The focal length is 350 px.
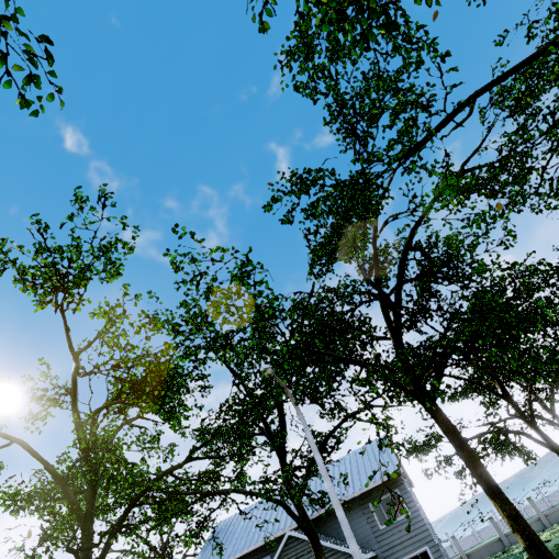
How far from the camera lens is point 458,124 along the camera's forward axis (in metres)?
6.63

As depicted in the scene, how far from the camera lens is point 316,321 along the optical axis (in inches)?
512

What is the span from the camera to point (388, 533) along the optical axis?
66.3ft

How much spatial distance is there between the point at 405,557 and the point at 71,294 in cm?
2183

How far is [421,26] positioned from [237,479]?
16.0 metres

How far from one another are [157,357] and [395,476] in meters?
9.33

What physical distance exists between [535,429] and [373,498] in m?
10.4

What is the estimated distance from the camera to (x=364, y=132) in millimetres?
10740

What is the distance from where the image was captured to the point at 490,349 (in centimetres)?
912

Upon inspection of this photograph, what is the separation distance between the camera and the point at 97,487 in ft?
42.3

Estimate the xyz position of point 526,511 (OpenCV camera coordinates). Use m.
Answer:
(33.36, 31.22, 46.12)

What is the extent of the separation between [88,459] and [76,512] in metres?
2.72

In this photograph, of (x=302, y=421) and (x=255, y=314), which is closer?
(x=255, y=314)

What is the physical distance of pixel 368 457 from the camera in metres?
25.2

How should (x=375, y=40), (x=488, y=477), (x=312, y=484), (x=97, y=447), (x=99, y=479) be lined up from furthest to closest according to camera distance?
1. (x=312, y=484)
2. (x=99, y=479)
3. (x=97, y=447)
4. (x=488, y=477)
5. (x=375, y=40)

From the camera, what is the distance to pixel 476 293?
1272 centimetres

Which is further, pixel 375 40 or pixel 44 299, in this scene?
pixel 44 299

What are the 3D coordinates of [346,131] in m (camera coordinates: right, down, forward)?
(2.16, -4.74, 11.20)

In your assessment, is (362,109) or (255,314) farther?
(255,314)

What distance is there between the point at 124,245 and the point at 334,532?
68.2ft

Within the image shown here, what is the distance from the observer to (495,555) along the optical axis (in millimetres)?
25830

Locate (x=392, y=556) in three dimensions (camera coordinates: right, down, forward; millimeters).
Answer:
(6422, 15646, 19566)

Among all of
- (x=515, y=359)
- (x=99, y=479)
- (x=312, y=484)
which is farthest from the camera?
(x=312, y=484)
